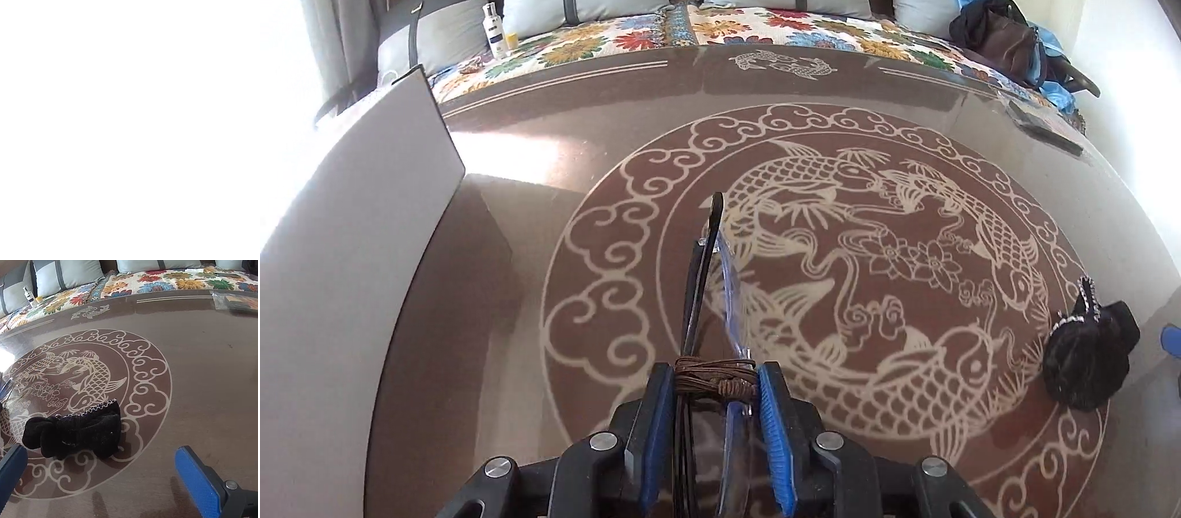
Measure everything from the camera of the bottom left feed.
[request] Is the surface at <215, 298> located more distant from the camera compared to the surface at <111, 479>?
[1] No
[2] Yes
[reply] [2]
[request] Estimate the distance from the camera to the black cloth at <74, 431>.
[1] 455 mm
[2] 220 mm
[3] 153 mm
[4] 316 mm
[reply] [3]
[request] Estimate depth: the surface at <84, 492>.
[1] 142 mm
[2] 255 mm
[reply] [1]
[request] Figure out whether the surface at <223, 440> or the surface at <119, 311> is nearer the camera.
[1] the surface at <223, 440>
[2] the surface at <119, 311>
[reply] [1]
[request] I want to know how far the surface at <7, 408> is from the camera.
[1] 138 mm
[2] 246 mm
[reply] [2]
[request] How far is the surface at <187, 352> from me, looking through this camera?
[1] 245 mm
[2] 461 mm
[3] 131 mm
[reply] [1]
[request] What distance is there between the surface at <215, 298> and the black cloth at <74, 431>?
[1] 257 mm
[2] 659 mm
[3] 412 mm
[reply] [3]
